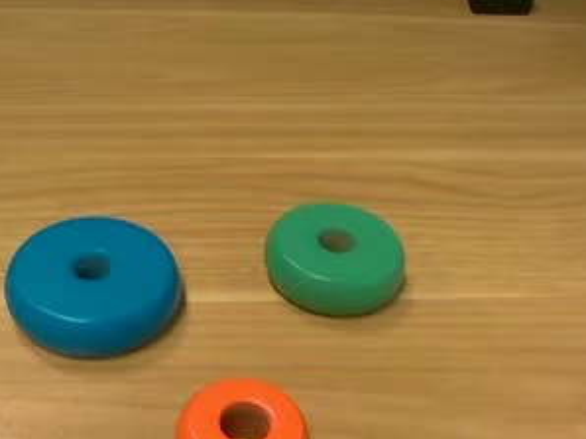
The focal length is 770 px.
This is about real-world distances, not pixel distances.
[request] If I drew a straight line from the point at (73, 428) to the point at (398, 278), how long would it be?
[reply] The direct distance between the point at (73, 428) and the point at (398, 278) works out to 14.1 centimetres.
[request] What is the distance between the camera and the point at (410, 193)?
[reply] By my estimate, the point at (410, 193) is 39.2 centimetres from the camera.
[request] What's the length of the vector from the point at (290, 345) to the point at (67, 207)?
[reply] The real-world distance between the point at (290, 345) and the point at (67, 207) is approximately 12.6 centimetres.
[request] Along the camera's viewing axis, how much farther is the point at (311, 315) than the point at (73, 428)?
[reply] The depth of the point at (311, 315) minus the depth of the point at (73, 428) comes out to 6.2 centimetres.
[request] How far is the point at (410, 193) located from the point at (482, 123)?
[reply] In the real scene, the point at (410, 193) and the point at (482, 123) are separated by 9.5 centimetres, point to point.
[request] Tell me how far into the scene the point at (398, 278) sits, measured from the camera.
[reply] The camera sees the point at (398, 278) at a depth of 31.6 centimetres.
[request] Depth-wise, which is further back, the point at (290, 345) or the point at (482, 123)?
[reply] Of the point at (290, 345) and the point at (482, 123), the one farther from the camera is the point at (482, 123).
